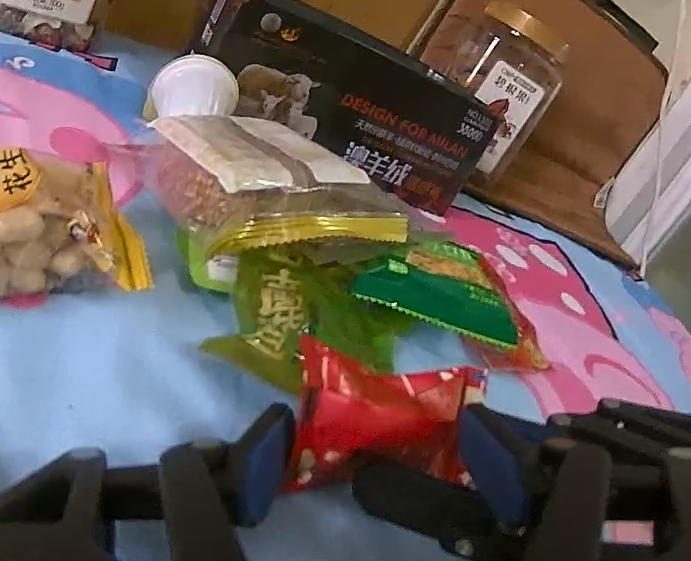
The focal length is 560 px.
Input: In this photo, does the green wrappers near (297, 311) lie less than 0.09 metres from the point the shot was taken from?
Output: No.
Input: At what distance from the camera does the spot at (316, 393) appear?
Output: 0.142 metres.
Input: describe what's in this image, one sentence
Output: A black gripper with a shiny red packet between its fingers, over a blue and pink patterned cloth with snack packets, a black box and a clear jar on it.
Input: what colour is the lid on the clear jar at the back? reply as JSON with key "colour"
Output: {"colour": "gold"}
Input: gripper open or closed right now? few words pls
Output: closed around a red packet
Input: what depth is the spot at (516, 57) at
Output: 0.448 metres.
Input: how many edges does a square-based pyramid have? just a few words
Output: 8 edges
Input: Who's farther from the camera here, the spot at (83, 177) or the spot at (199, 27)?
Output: The spot at (199, 27).
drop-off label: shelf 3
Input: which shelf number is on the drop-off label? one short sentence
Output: The drop-off label says shelf 3.
